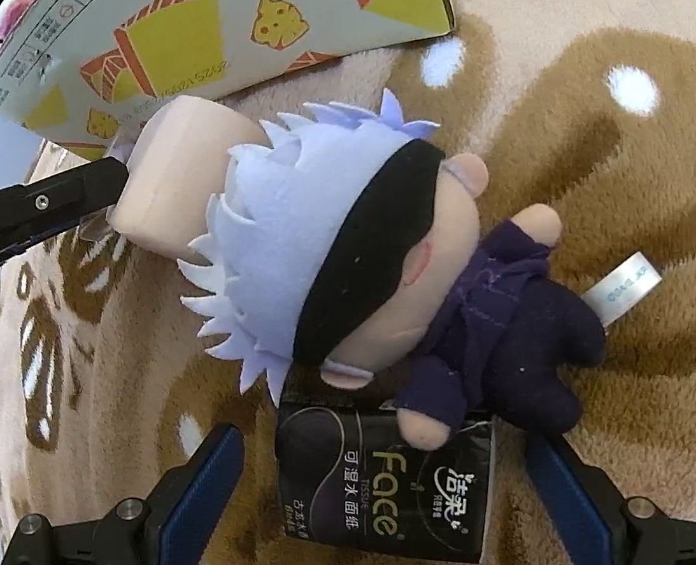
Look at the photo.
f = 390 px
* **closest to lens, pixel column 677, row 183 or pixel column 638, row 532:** pixel column 638, row 532
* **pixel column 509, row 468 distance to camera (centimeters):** 9.9
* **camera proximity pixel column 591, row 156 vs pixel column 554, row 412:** pixel column 554, row 412
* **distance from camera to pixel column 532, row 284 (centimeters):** 8.4
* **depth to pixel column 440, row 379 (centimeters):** 8.5
